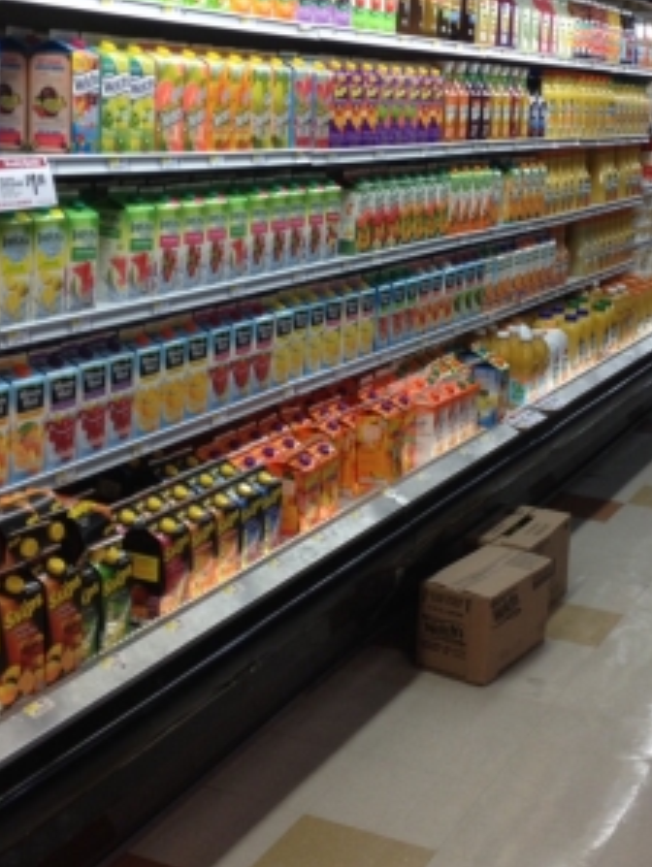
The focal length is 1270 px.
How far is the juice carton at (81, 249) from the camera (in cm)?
284.4
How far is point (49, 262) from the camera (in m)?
2.752
